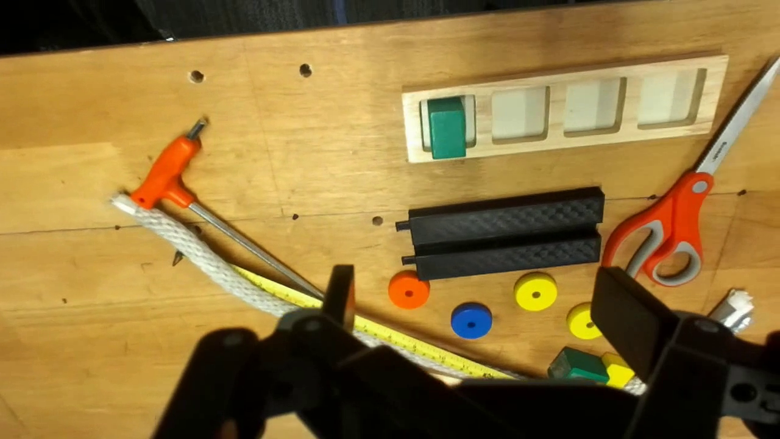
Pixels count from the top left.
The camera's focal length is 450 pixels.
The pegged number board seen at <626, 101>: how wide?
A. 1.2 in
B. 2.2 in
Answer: B
